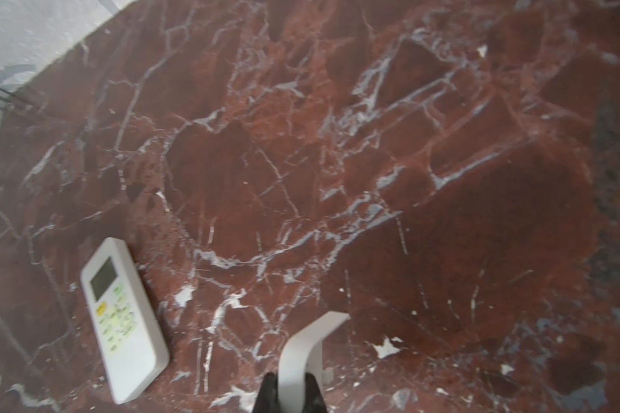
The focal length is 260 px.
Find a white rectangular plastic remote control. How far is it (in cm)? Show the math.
Location: (133, 347)
Edges: (103, 240), (144, 389)
Apparent size = √((144 − 103)² + (389 − 240)²) = 155 px
True size ≈ 13.5 cm
Distance from the camera = focal length × true size ÷ apparent size = 260 × 13.5 ÷ 155 = 22.6 cm
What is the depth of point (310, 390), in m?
0.08
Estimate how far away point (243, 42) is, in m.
0.24
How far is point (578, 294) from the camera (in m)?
0.11
